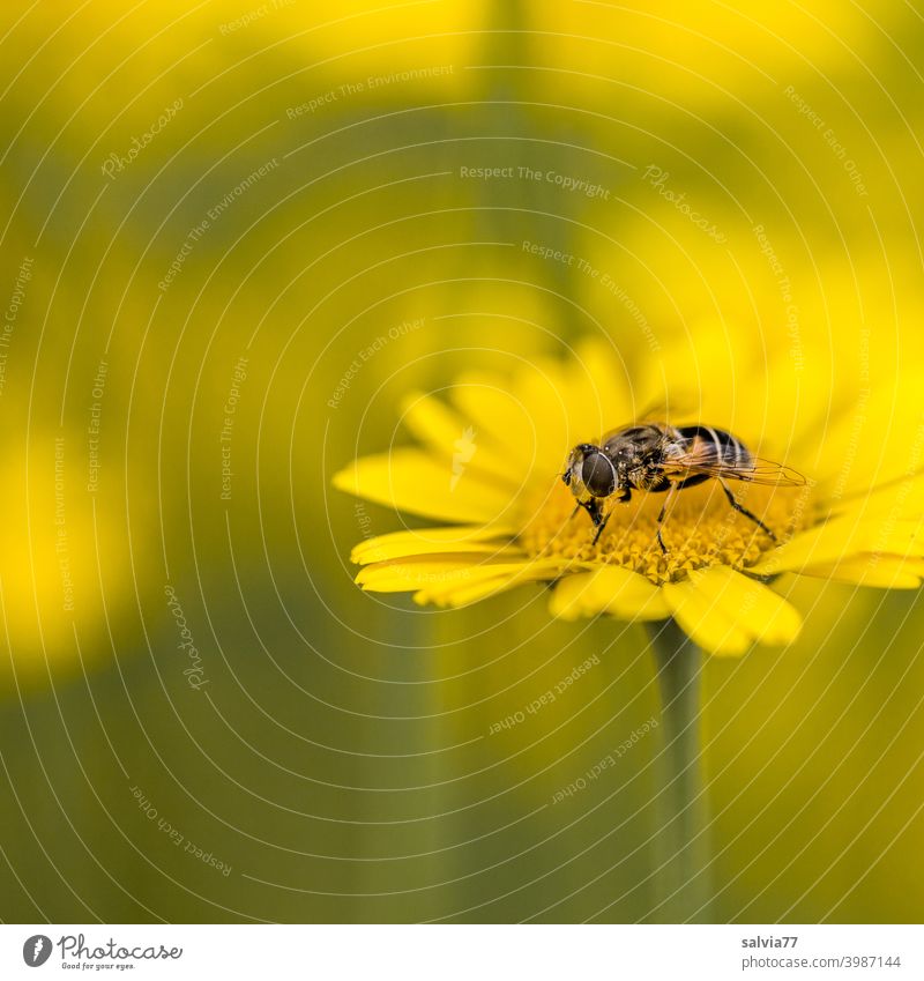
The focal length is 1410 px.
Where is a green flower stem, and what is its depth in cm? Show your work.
Pixel: (680, 781)
Opposite edges: (671, 619), (685, 920)
Size in pixels = sqrt((685 - 671)^2 + (920 - 619)^2) = 301 px
Physical size ≈ 1.5 cm
Depth = focal length * physical size / size in pixels = 1410 * 1.5 / 301 = 7.0 cm
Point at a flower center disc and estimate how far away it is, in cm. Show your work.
Pixel: (680, 529)
Opposite edges: (519, 536), (805, 522)
Size in pixels = sqrt((805 - 519)^2 + (536 - 522)^2) = 286 px
Physical size ≈ 1.3 cm
Depth = focal length * physical size / size in pixels = 1410 * 1.3 / 286 = 6.4 cm
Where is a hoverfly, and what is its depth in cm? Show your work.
Pixel: (665, 469)
Opposite edges: (561, 476), (799, 474)
Size in pixels = sqrt((799 - 561)^2 + (476 - 474)^2) = 238 px
Physical size ≈ 1.1 cm
Depth = focal length * physical size / size in pixels = 1410 * 1.1 / 238 = 6.5 cm
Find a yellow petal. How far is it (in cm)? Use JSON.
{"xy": [446, 573], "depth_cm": 6.4}
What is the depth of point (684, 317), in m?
0.071
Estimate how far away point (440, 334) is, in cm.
7.2
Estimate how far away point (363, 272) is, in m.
0.072
